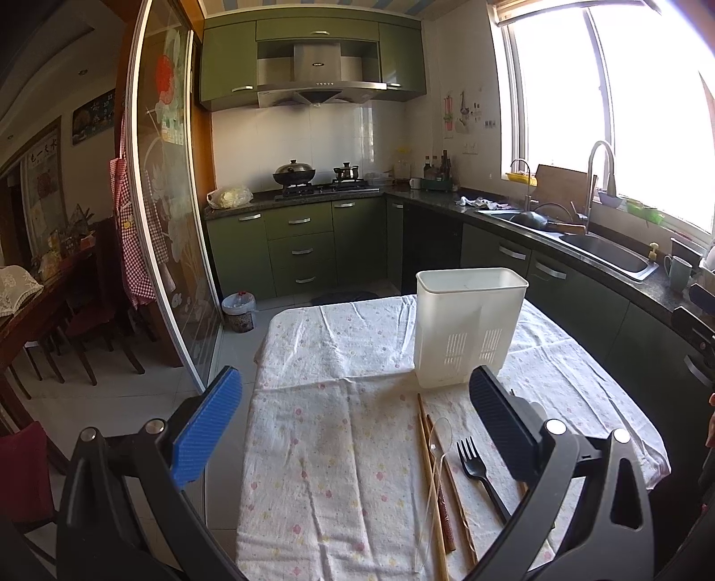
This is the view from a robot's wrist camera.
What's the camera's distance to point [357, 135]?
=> roughly 219.1 cm
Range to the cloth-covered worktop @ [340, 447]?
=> roughly 29.4 cm
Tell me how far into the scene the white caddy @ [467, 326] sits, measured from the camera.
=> roughly 32.4 cm
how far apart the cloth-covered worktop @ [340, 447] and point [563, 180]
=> roughly 151.1 cm
